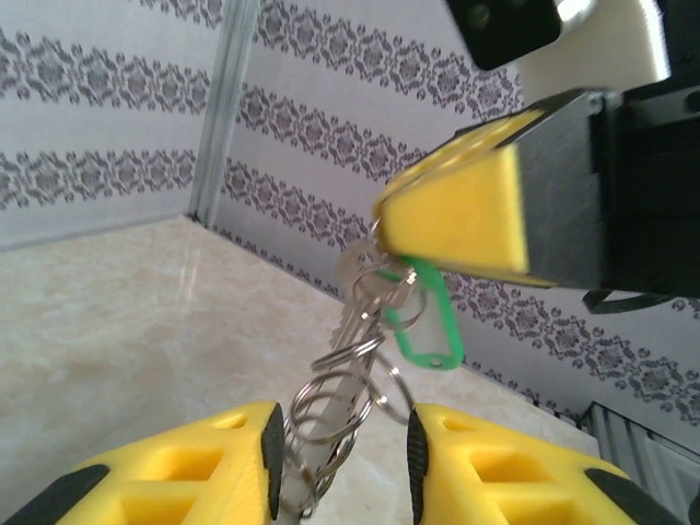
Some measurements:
### dist point (31, 63) to point (257, 223) (millimetres)? A rough figure will do.
398

### Which one is more distant from the lens: point (185, 95) or point (382, 276)?
point (185, 95)

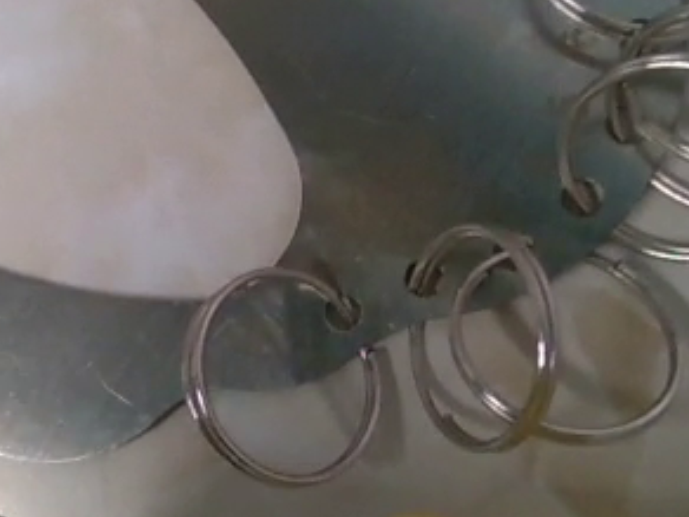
### dist point (444, 230) to point (227, 421) (millimetres)? A rough figure will do.
33

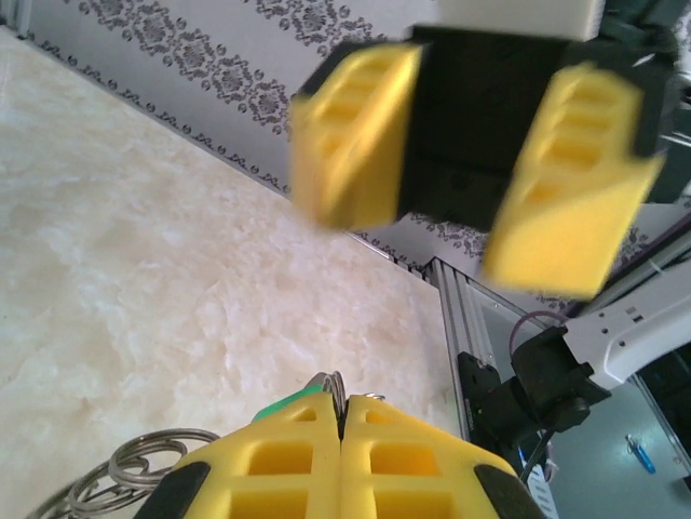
### dist point (458, 382) to point (343, 322) (millimetres)? A rough figure will do.
175

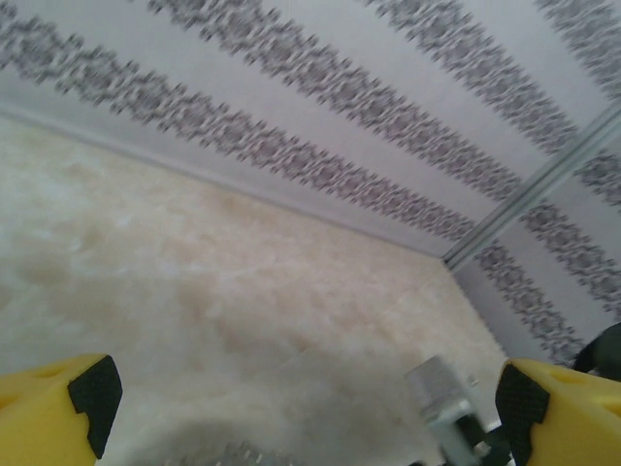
### dist point (279, 98) to point (442, 418) (millimetres)? A rough figure will do.
460

